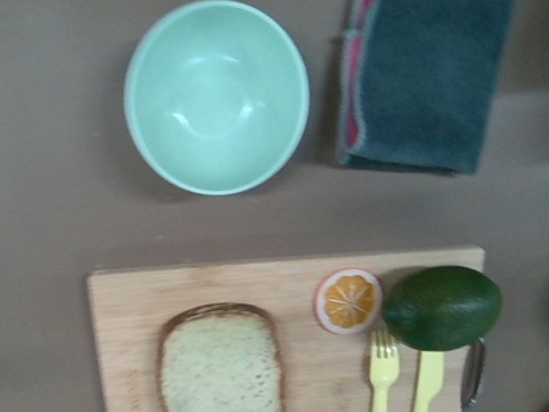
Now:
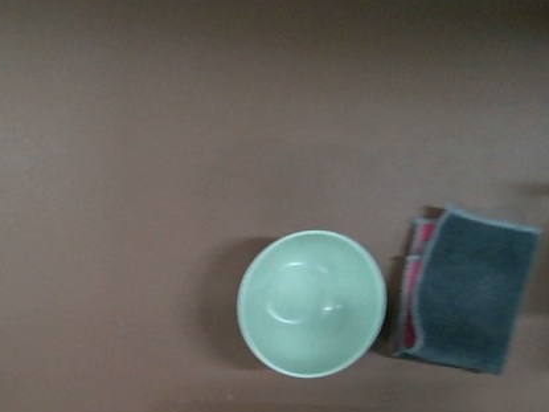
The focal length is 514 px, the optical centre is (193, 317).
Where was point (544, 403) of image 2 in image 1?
[535, 204]
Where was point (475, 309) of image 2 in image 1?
[436, 90]
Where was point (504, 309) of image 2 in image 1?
[475, 86]
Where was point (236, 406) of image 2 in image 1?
[166, 246]
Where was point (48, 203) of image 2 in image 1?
out of view
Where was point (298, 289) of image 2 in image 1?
[211, 93]
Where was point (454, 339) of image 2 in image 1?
[410, 131]
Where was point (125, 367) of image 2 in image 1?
[34, 216]
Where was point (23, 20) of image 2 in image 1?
out of view
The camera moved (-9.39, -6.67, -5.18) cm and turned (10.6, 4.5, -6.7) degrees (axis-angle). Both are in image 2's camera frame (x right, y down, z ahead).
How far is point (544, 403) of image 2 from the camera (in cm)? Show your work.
In image 1: (535, 204)
Lens distortion: small
Corrected for the turn = (535, 204) rotated by (-10.6, -4.5, 6.7) degrees = (479, 339)
Disparity in x = 479 - 544 = -65 px
Pixels from centre = 479 - 193 = 286 px
Depth = (focal length * move right - pixels from centre * move ahead) / disparity = (514 * (-9.39) - 286 * (-5.18)) / (-65) = (-4826.46 - (-1481.48)) / (-65) = -3344.98 / (-65) = 51.5 cm
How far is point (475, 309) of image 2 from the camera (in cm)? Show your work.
In image 1: (436, 90)
Lens distortion: small
Corrected for the turn = (436, 90) rotated by (-10.6, -4.5, 6.7) degrees = (394, 226)
Disparity in y = 226 - 309 = -83 px
Pixels from centre = 226 - 317 = -91 px
Depth = (focal length * move down - pixels from centre * move ahead) / disparity = (514 * (-6.67) - (-91) * (-5.18)) / (-83) = (-3428.38 - 471.38) / (-83) = -3899.76 / (-83) = 47.0 cm
